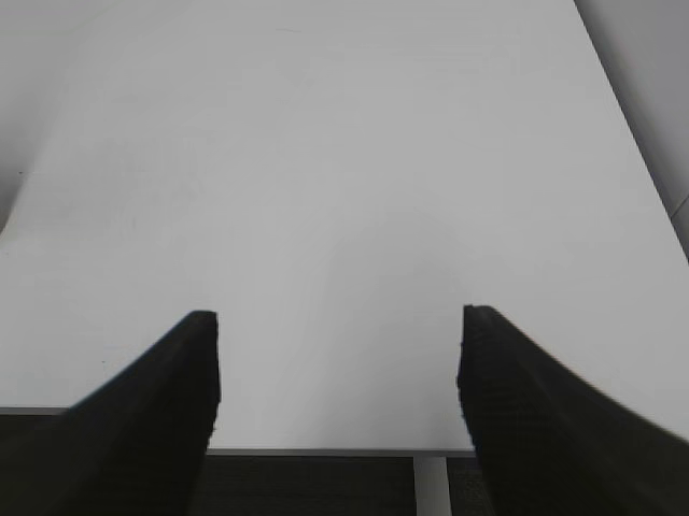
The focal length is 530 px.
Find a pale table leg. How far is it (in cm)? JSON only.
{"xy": [431, 483], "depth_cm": 101.1}
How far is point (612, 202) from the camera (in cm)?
45.1
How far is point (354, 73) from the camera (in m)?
0.543
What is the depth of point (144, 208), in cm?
44.0
